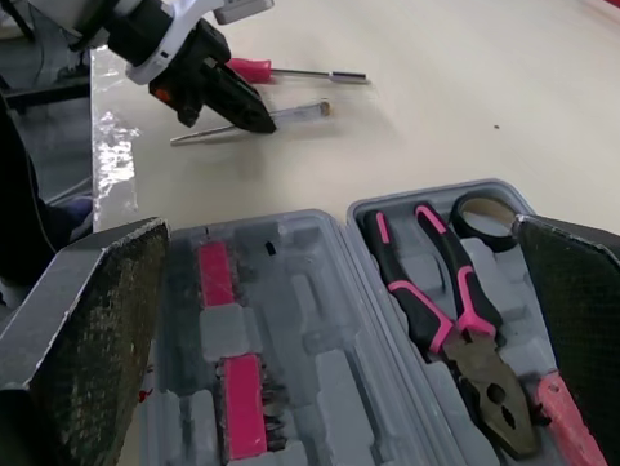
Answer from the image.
Operator: Give the 3D distance separating the spot at <329, 342> and the spot at <139, 191>. A rough figure will do.
Robot: The distance is about 171 mm.
Operator: Roughly how far is the spot at <271, 371> from the spot at <464, 298> in the actual scene? A rough figure will do.
Robot: Estimated: 108 mm.
Operator: quick q: the spot at <431, 442> farther from cam than the spot at <464, 298>?
Robot: No
Operator: Estimate the distance between the camera and the spot at <619, 256>. A rough figure will do.
Robot: The camera is 73 mm from the spot at <619, 256>.
Operator: Which object, the spot at <139, 191> or the spot at <329, 342>, has more distance to the camera?
Robot: The spot at <139, 191>.
